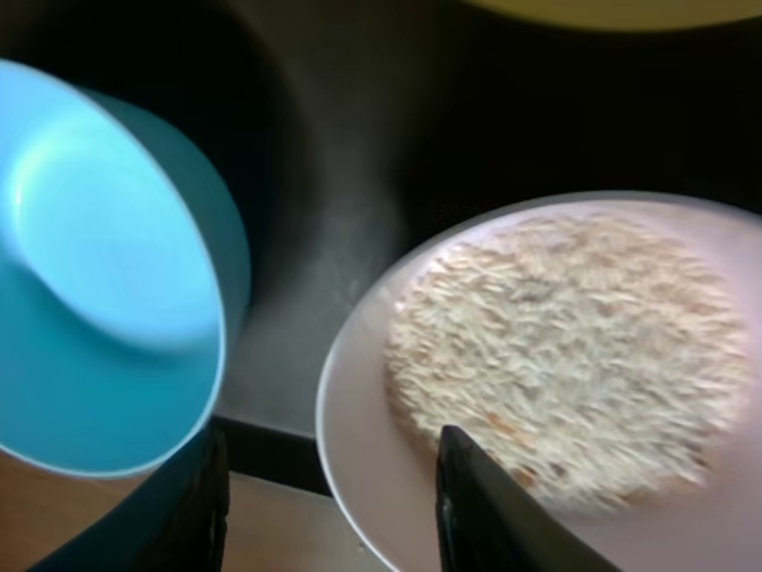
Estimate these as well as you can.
three-part TCP move to the white bowl at <754, 525> ... Right by 4in, down by 2in, forward by 1in
